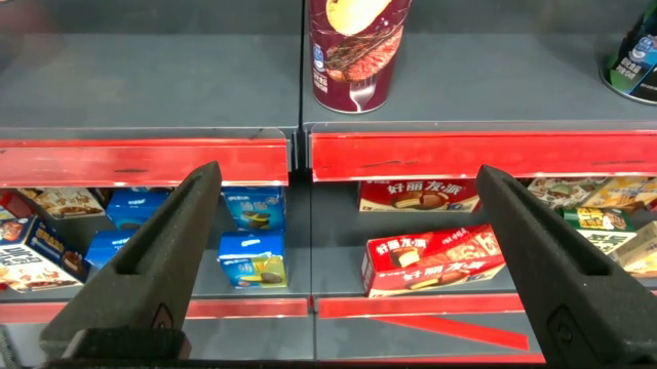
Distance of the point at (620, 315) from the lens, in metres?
about 0.067 m
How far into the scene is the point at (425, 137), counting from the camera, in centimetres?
about 25.2 cm
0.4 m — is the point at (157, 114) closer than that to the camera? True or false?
true
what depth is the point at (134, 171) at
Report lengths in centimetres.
about 24.8 cm
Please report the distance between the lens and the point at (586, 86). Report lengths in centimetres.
about 27.8 cm
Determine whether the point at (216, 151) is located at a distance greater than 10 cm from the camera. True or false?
true
